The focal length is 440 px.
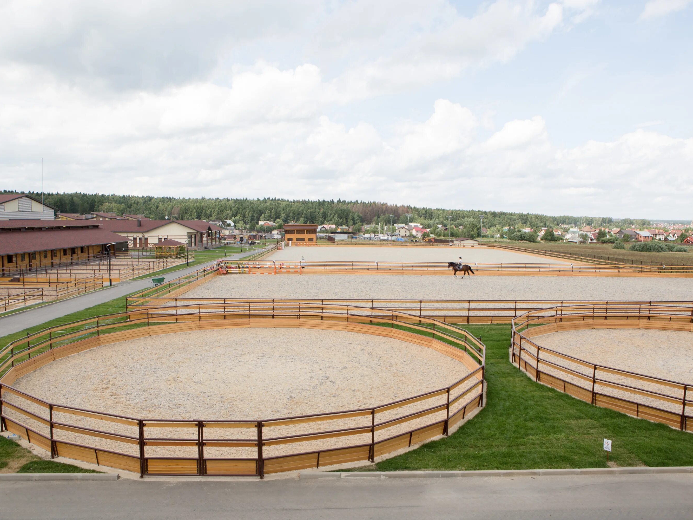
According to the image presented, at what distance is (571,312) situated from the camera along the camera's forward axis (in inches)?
987

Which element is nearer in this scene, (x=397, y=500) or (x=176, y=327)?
(x=397, y=500)

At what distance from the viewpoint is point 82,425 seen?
10.7m

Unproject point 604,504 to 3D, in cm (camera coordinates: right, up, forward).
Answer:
(451, -427, 765)

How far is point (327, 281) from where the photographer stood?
3733 centimetres

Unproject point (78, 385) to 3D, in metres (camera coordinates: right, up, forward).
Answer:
(-8.13, -3.82, 13.39)

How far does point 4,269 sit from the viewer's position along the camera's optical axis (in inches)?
1560

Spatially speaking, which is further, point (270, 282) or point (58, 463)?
point (270, 282)

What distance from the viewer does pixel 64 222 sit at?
59877mm

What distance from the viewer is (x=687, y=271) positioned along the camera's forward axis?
47.4m

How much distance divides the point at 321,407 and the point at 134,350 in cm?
961

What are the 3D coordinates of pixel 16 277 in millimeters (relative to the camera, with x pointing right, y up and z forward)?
(-26835, -1424, 36000)

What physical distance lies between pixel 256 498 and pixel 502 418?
644cm

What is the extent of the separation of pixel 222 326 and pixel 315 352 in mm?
6285

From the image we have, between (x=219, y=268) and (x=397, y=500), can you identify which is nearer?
(x=397, y=500)

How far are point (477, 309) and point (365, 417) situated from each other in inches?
568

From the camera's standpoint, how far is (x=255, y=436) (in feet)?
33.4

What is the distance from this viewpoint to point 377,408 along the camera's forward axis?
909 centimetres

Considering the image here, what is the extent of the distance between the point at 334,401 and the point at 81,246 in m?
48.9

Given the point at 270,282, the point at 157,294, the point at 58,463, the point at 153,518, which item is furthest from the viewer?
the point at 270,282

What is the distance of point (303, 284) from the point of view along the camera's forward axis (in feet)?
116

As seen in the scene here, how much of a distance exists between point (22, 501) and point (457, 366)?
1240cm

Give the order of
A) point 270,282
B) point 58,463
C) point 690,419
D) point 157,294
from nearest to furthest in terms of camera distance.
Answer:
1. point 58,463
2. point 690,419
3. point 157,294
4. point 270,282
